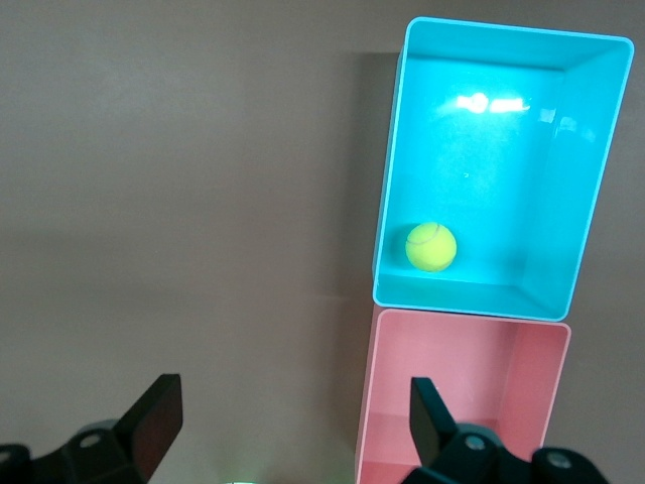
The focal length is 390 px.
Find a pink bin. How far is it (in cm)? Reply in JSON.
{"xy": [494, 368], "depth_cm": 59.9}
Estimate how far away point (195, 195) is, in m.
0.544
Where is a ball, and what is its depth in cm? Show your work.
Pixel: (430, 244)
Endpoints: (405, 247), (456, 247)
Span in the image = 456 − 405 = 51 px
Actual span ≈ 6.4 cm
Distance = focal length × actual span / span in the image = 390 × 6.4 / 51 = 48.9 cm
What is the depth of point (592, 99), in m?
0.452
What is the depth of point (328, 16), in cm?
49.0
